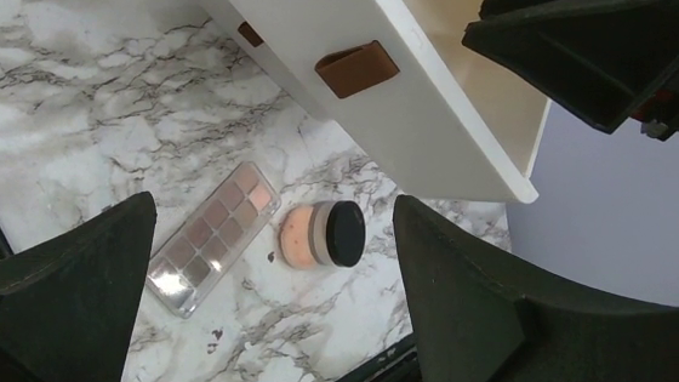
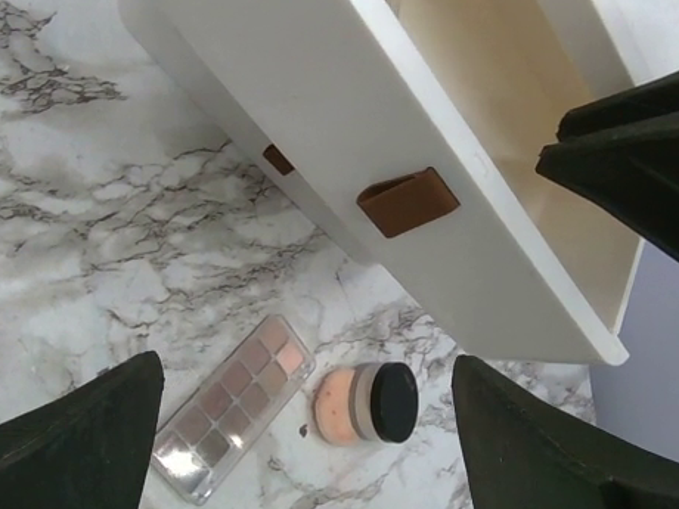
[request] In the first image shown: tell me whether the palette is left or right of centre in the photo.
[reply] Left.
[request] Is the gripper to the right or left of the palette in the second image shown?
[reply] Right.
